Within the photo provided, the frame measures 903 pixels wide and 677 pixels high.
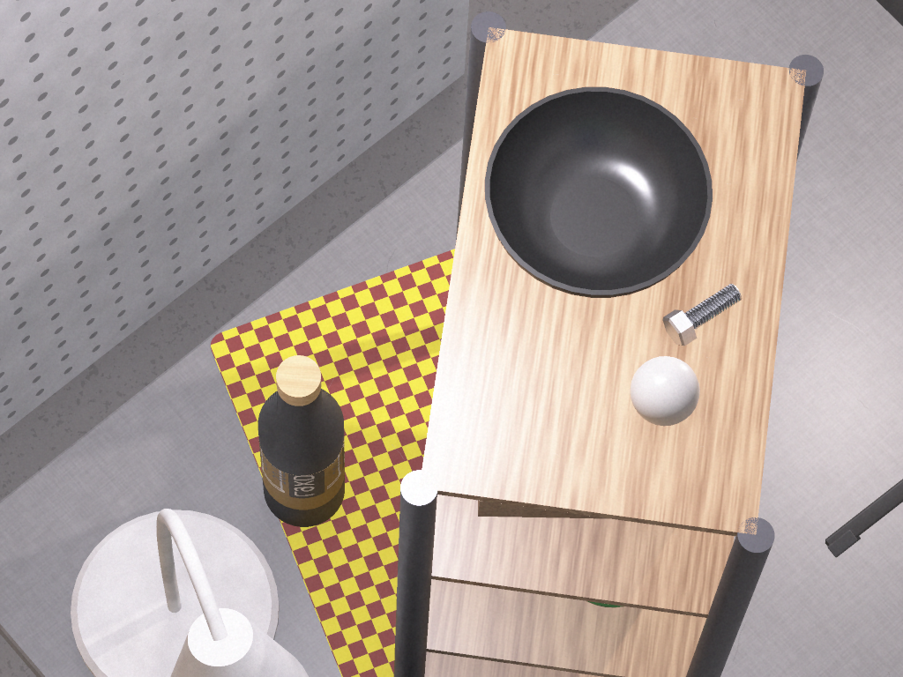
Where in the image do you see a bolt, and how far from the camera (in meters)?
(699, 315), 1.829 meters

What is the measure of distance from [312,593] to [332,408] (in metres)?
0.182

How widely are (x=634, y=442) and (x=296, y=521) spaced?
1.763ft

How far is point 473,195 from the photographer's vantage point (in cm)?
186.9

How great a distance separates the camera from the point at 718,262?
185.7cm

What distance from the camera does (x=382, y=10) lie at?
10.234 ft

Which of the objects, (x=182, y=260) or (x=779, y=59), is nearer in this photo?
(x=779, y=59)

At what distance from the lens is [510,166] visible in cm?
185.1

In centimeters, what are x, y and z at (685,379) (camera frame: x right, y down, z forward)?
(13.3, 2.3, 178.9)

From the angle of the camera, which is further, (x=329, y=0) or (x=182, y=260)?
(x=182, y=260)

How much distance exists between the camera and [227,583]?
2.275 meters

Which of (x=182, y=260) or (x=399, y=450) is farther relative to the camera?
(x=182, y=260)

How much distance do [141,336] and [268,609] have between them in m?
1.072

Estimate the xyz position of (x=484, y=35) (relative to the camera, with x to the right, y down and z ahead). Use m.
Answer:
(0.020, -0.183, 1.908)

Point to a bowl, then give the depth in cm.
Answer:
(598,191), 186.7 cm

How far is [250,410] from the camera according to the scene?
2343mm

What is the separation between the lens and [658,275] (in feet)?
5.926

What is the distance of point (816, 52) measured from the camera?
2466mm

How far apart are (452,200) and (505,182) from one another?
0.563m
